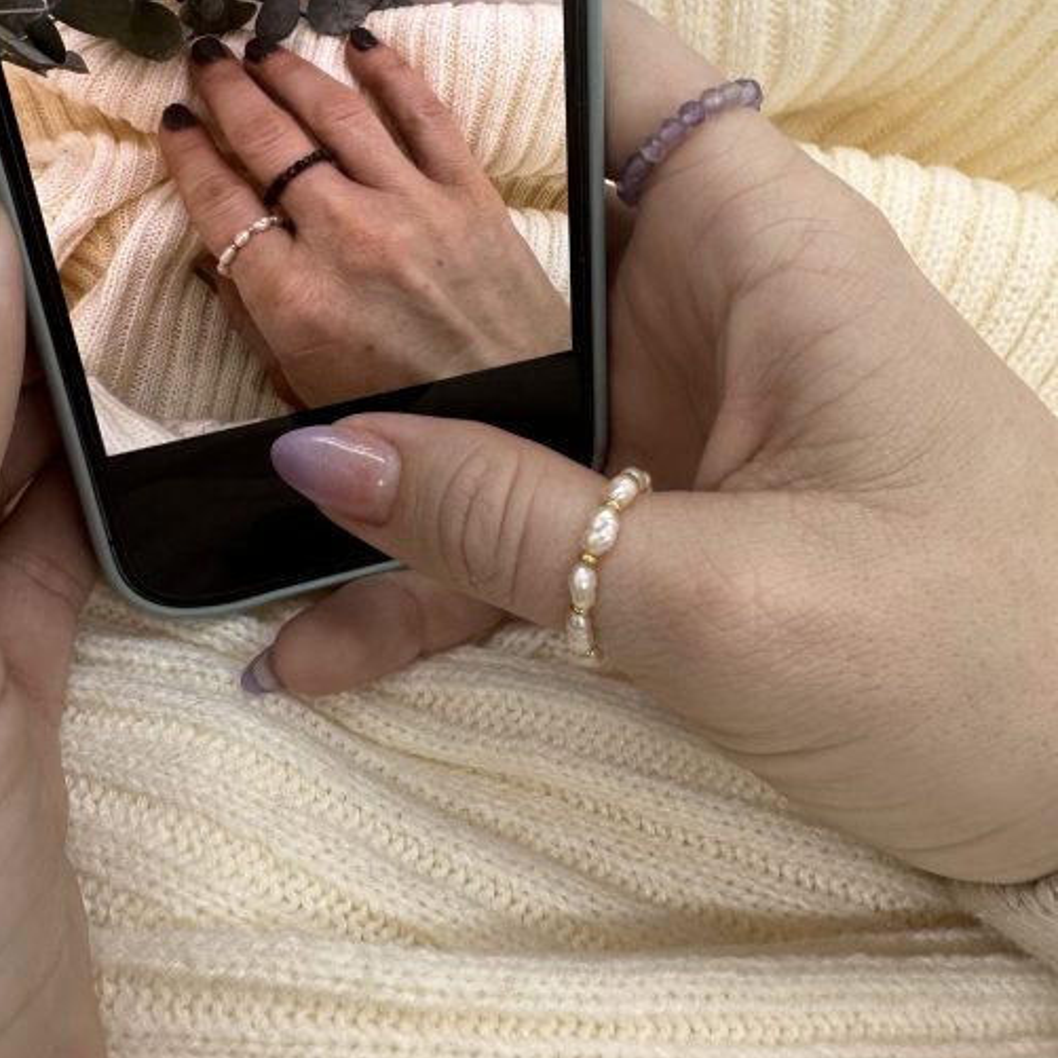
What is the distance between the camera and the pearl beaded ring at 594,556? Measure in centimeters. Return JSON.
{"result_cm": 18.2}
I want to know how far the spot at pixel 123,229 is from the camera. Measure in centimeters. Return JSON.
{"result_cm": 19.9}
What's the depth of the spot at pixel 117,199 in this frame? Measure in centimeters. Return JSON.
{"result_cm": 19.7}
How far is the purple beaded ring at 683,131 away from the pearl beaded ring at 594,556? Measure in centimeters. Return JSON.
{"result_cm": 5.7}
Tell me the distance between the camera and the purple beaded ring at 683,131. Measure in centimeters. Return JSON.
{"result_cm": 21.5}
